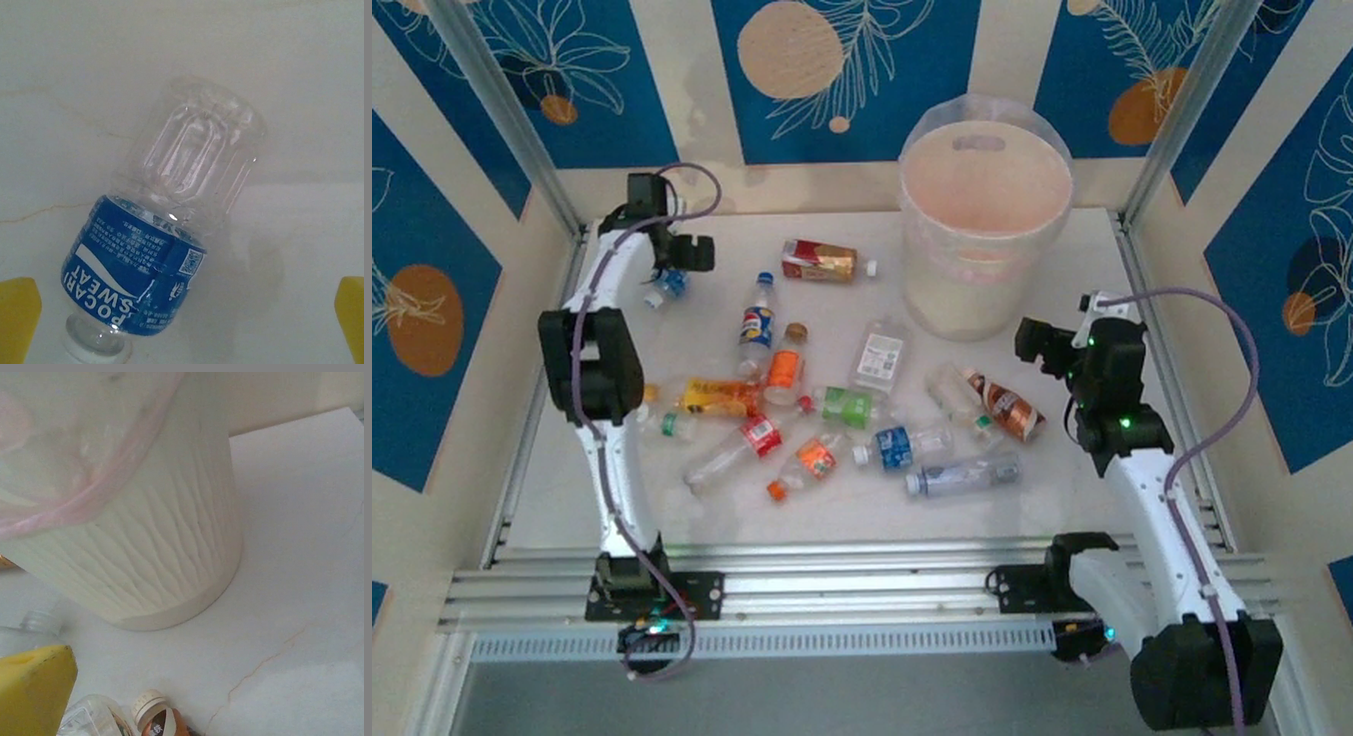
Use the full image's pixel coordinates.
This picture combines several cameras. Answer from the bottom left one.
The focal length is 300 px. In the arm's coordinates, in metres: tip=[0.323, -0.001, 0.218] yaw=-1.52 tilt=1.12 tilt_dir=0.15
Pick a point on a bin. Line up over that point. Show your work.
Bin: pixel (151, 554)
Spot straight below the gripper: (268, 734)
Error right in the picture ≈ -0.070 m
Error up in the picture ≈ 0.108 m
Picture right, in the arm's axes = (cos(yaw), sin(yaw)) = (cos(-1.52), sin(-1.52)) = (0.051, -0.999)
Picture up, in the arm's axes = (-sin(yaw), cos(yaw)) = (0.999, 0.051)
Move = error right · picture right + error up · picture up = -0.070 · (0.051, -0.999) + 0.108 · (0.999, 0.051) = (0.104, 0.075) m
Goal = tip + move = (0.323, -0.001) + (0.104, 0.075) = (0.427, 0.074) m
Length of the move = √(0.104² + 0.075²) = 0.128 m
Already lined up (within 0.02 m)? 0.128 ≥ 0.02, so no
